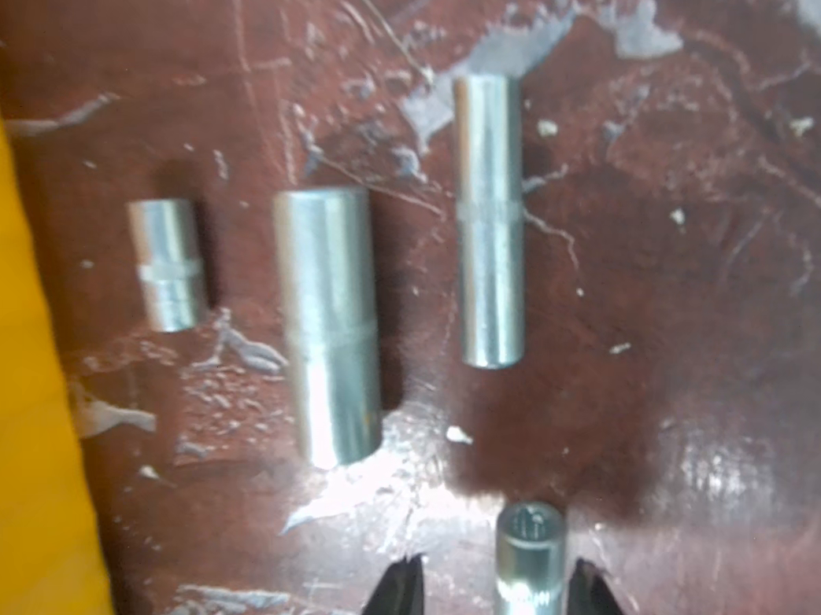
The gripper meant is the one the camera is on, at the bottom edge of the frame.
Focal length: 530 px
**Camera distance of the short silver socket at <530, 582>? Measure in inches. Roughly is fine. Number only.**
4

